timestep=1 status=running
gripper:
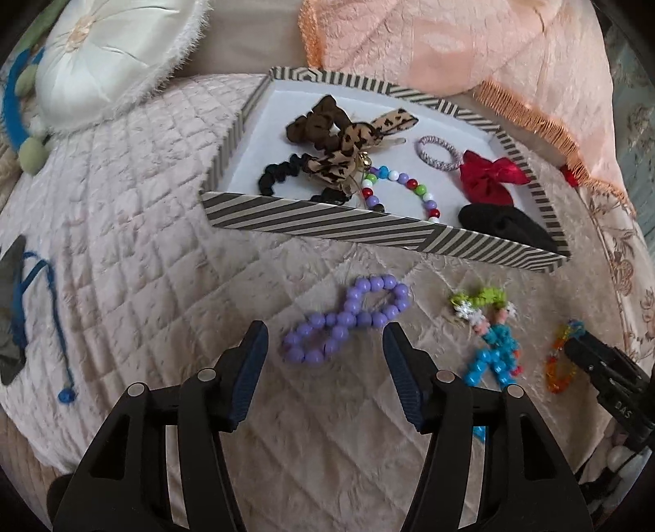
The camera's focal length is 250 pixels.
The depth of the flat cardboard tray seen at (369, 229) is 15.5 centimetres.
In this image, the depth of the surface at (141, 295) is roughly 13.2 centimetres.
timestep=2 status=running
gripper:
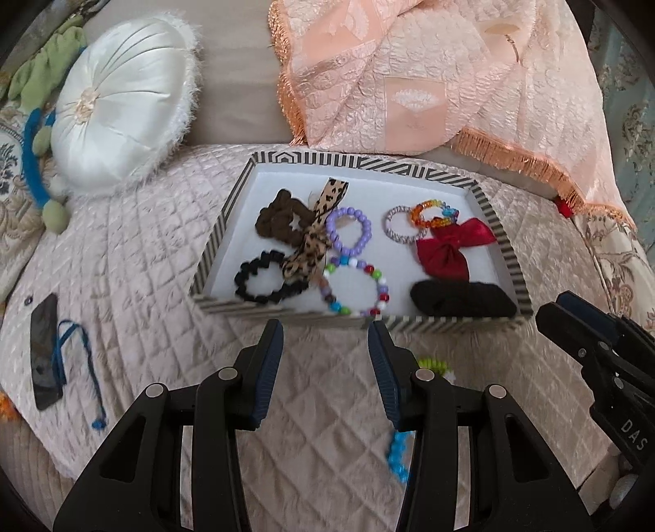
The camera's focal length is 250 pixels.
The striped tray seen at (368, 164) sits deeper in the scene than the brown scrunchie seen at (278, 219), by 7.9 centimetres.
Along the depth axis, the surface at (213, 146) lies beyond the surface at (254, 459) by 29.0 centimetres.
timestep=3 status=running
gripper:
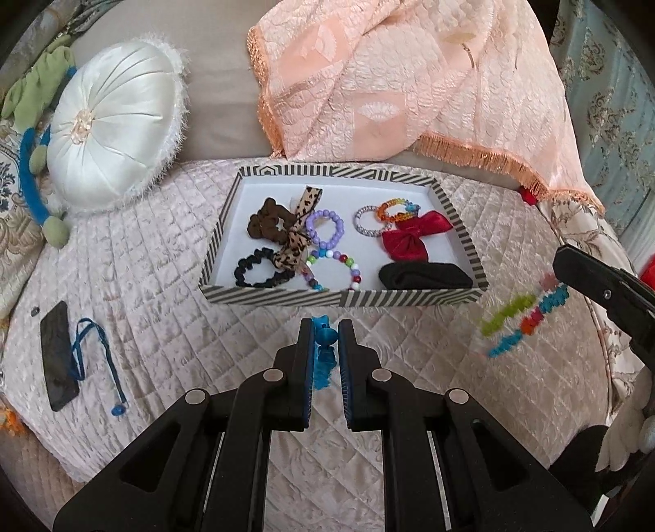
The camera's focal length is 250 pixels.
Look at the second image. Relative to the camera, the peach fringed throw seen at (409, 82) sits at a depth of 30.2 centimetres.
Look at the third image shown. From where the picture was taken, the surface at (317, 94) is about 36.6 centimetres away.
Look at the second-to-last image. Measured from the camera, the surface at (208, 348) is 19.7 centimetres away.
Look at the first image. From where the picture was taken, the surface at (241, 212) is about 14.6 centimetres away.
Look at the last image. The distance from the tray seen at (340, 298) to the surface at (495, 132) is 47.7 centimetres.
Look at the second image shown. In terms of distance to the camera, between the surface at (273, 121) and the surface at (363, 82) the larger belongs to the surface at (273, 121).
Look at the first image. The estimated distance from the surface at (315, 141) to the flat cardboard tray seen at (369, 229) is 8.8 centimetres.
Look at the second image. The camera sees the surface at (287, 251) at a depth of 25.8 centimetres.
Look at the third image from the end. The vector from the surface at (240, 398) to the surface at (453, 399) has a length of 6.8 centimetres.
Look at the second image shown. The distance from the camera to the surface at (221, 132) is 43.4 centimetres.
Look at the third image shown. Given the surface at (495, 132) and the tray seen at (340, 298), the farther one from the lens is the surface at (495, 132).
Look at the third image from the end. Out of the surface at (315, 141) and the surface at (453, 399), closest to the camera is the surface at (453, 399).
